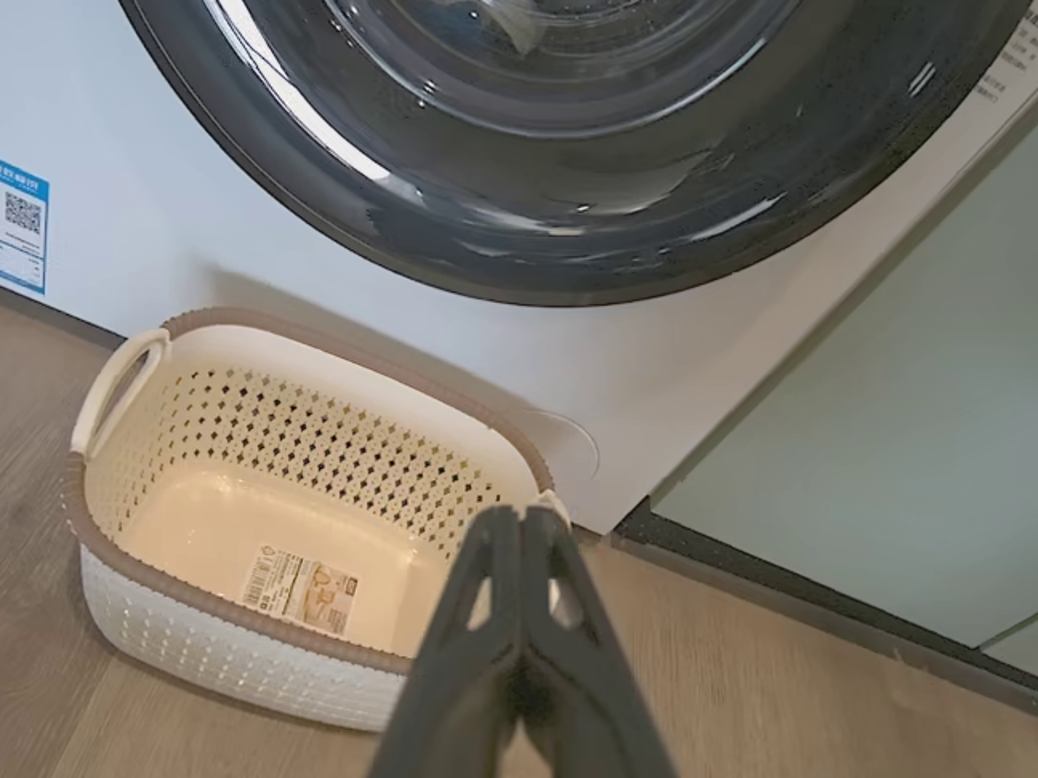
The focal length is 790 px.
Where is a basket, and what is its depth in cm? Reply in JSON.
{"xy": [289, 473], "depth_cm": 63.8}
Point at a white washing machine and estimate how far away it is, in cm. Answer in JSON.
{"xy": [516, 116], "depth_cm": 48.0}
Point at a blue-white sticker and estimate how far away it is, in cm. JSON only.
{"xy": [4, 196], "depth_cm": 55.5}
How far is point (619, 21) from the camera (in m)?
0.447
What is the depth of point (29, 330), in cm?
63.9
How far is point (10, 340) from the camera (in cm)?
62.5
